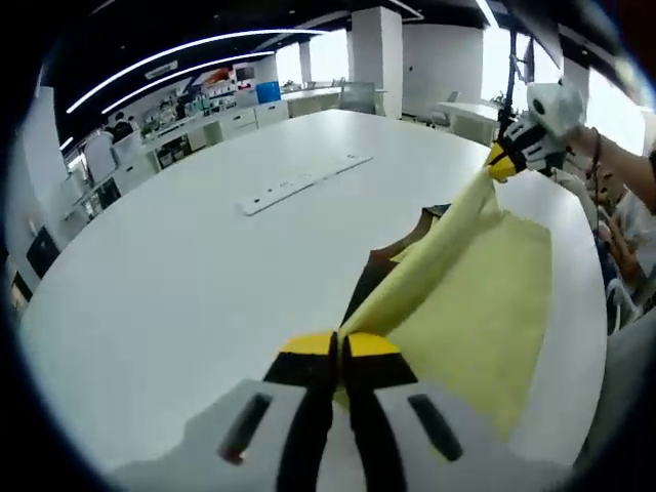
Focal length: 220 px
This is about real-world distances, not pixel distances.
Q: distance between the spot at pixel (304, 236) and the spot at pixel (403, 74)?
I get 4996 millimetres.
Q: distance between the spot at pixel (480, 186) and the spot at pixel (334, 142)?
I get 399 millimetres.
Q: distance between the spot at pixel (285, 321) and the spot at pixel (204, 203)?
I get 307 millimetres.
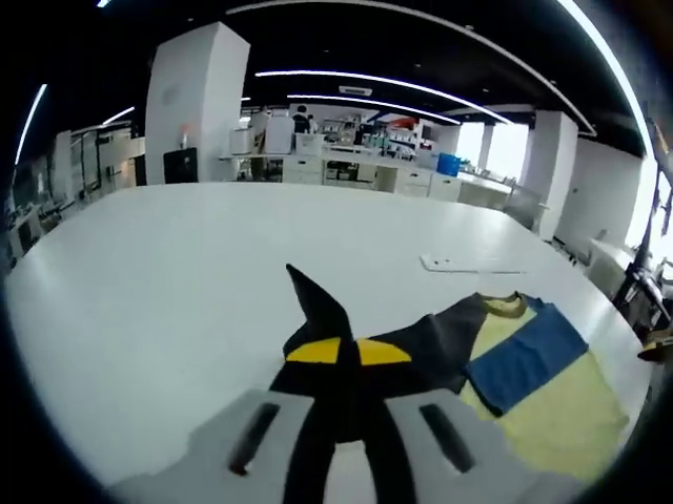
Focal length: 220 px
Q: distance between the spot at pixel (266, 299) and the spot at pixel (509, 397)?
I get 358 millimetres.
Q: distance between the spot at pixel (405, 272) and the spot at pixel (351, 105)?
I get 6573 millimetres.
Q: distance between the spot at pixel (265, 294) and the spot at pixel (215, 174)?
I get 2490 millimetres.
